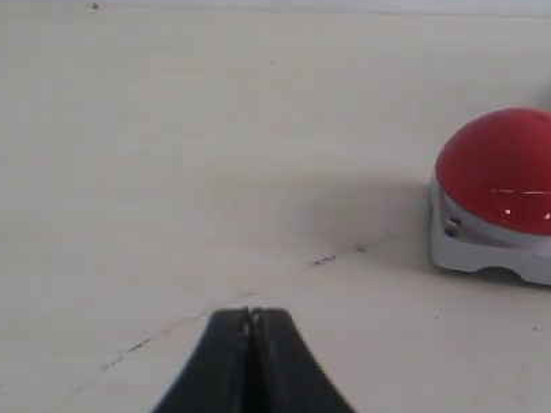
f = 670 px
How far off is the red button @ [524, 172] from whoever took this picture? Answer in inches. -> Approximately 13.6 inches.
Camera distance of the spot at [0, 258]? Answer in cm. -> Approximately 38.3 centimetres.
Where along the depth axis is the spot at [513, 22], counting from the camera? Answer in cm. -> Approximately 64.0 centimetres.
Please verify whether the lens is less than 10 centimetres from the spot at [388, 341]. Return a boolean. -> False
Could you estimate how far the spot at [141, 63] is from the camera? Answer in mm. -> Approximately 577 millimetres.
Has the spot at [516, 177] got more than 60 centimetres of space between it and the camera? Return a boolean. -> False
